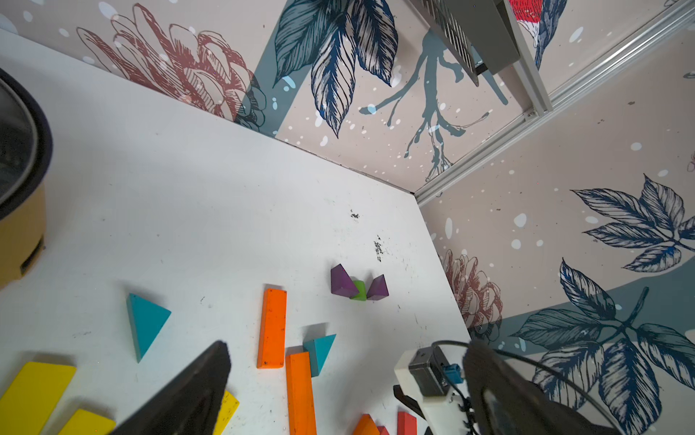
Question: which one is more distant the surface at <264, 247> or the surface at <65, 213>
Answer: The surface at <264, 247>.

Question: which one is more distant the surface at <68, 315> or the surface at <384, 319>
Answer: The surface at <384, 319>.

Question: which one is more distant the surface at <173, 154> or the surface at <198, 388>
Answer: The surface at <173, 154>.

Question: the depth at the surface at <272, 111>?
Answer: 503 mm.

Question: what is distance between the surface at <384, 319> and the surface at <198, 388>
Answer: 439 mm.

